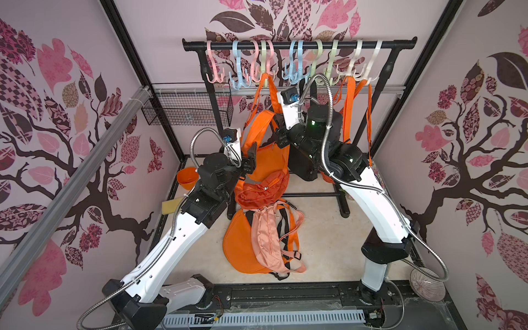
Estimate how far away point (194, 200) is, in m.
0.474
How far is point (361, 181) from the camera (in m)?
0.415
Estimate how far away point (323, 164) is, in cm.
41.3
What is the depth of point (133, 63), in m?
0.813
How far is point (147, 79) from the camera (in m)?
0.878
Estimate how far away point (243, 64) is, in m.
0.866
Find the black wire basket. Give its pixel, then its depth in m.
(214, 109), 0.716 m
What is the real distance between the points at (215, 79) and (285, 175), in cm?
42.3
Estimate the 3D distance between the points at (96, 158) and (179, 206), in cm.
36.3
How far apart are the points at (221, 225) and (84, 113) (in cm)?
64.4
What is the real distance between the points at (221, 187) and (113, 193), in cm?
52.5
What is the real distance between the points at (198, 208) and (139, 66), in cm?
74.0
